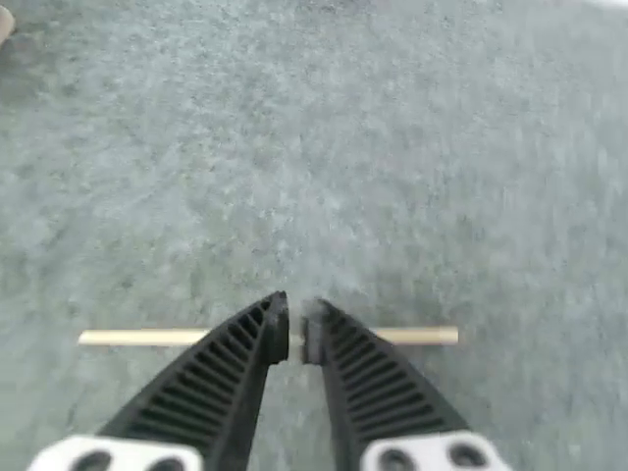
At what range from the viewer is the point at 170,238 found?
23.6 cm

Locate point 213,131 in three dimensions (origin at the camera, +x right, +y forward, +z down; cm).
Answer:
(-5.8, 27.0, -6.1)

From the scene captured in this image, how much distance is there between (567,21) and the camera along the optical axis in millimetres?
368

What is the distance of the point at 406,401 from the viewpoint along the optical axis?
3.57 inches

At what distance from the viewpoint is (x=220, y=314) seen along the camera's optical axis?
223mm

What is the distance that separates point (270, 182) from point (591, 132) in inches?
9.20

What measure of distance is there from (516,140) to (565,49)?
0.371 feet

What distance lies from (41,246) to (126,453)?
7.54 inches

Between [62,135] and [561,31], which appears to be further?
[561,31]

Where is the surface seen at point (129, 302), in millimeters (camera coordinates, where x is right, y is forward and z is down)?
(-89, 220, 35)

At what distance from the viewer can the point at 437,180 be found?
0.277 m

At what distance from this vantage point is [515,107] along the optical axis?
1.036 feet

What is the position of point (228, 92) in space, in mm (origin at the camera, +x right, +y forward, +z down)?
(-52, 284, -89)

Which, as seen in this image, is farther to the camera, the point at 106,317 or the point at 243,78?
the point at 243,78

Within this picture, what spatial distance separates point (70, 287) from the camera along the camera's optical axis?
221 mm

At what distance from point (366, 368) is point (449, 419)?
0.87 inches

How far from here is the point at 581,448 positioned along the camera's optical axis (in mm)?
219

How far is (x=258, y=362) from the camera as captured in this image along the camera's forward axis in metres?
0.110

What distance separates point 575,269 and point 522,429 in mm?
102

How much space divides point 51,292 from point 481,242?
0.232 metres

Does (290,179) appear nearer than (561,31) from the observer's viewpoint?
Yes
